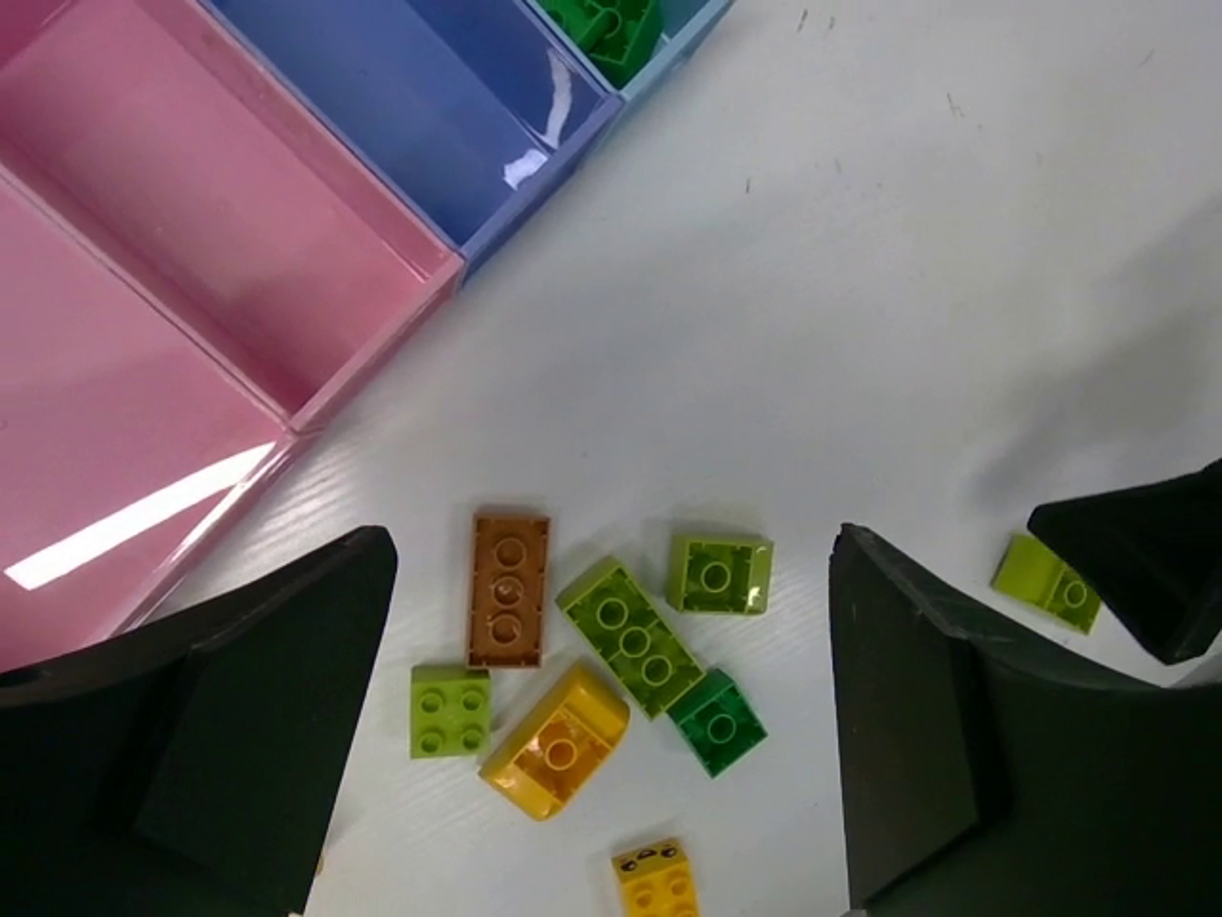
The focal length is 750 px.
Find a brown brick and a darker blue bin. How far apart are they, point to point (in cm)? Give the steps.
Brown brick: pixel (510, 543), depth ≈ 31.2 cm
Darker blue bin: pixel (461, 100), depth ≈ 30.1 cm
Offset across the image ≈ 18.1 cm
Depth offset = 31.2 - 30.1 = 1.1 cm
Total distance = √(offset across the image² + depth offset²) = √(18.1² + 1.1²) = 18.1 cm
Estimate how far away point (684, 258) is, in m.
0.33
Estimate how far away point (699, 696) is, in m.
0.33
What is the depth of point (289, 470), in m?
0.30
